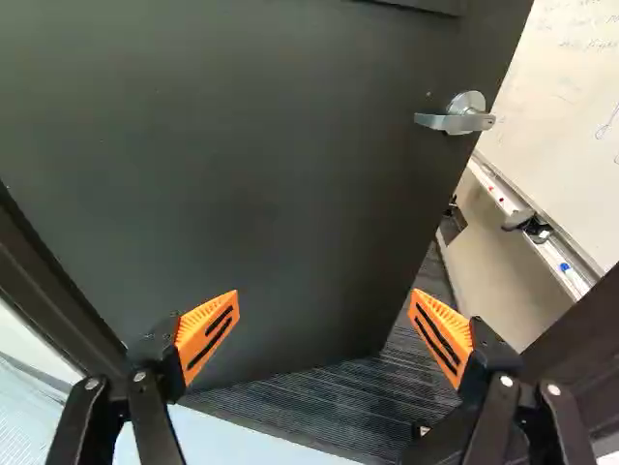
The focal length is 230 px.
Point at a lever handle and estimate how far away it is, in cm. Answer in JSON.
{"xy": [458, 116], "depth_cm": 45.2}
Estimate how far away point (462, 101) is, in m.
0.47
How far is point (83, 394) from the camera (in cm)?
9.1
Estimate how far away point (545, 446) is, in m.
0.09
